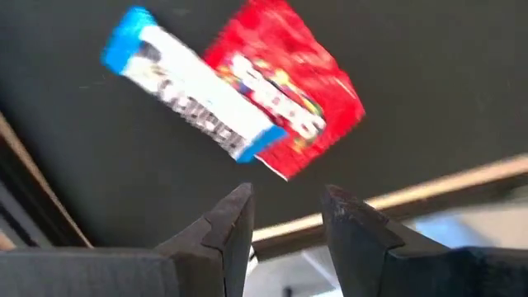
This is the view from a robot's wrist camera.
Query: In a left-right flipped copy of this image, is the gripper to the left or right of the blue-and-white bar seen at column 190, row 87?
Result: left
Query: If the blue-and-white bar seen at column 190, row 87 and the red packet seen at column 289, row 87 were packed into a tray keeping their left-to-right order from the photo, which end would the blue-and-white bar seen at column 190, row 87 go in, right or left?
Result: left
